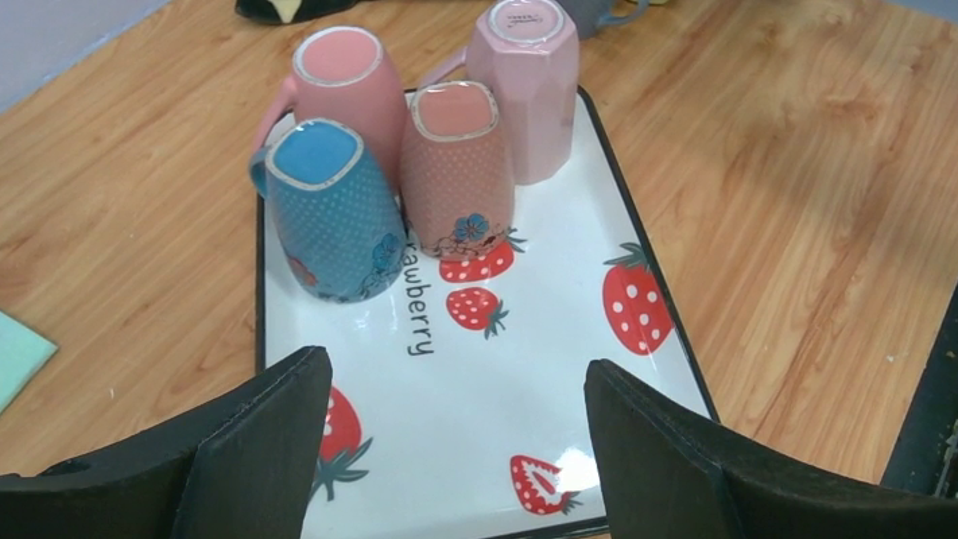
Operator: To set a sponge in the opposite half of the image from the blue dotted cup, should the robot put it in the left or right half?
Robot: right
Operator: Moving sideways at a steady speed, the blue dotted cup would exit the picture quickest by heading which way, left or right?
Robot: left
